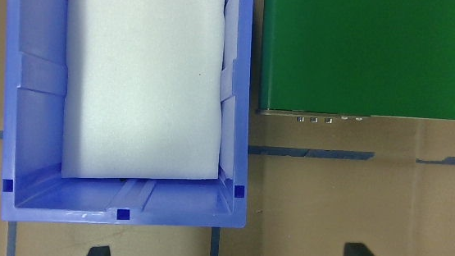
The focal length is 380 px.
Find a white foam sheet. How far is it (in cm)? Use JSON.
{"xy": [146, 17], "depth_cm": 41.2}
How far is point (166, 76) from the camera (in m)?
0.414
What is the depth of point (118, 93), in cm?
41.3
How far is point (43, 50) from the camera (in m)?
0.353
